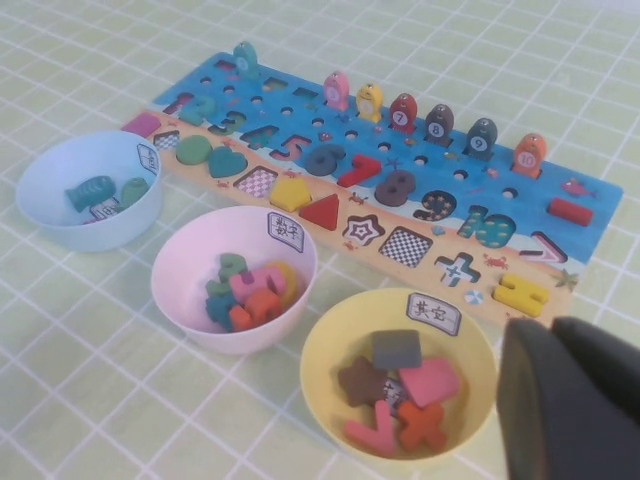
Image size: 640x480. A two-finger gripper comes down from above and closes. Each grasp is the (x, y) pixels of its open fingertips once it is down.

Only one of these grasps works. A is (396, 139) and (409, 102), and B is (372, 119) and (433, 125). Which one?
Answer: A

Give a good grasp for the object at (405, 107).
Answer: [[388, 133], [418, 107]]

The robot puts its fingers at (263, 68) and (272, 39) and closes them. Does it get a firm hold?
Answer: No

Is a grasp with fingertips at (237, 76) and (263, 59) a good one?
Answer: Yes

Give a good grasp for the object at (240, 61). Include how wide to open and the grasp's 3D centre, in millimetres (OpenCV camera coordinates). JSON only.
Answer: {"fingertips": [[230, 76], [268, 60]], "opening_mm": 47, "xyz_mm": [-68, -195, 661]}

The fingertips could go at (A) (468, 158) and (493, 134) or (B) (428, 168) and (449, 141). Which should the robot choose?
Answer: A

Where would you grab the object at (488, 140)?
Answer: [[458, 147], [501, 141]]

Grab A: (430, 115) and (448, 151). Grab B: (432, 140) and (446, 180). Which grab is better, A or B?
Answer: A

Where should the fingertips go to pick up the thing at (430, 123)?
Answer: [[415, 146], [466, 117]]

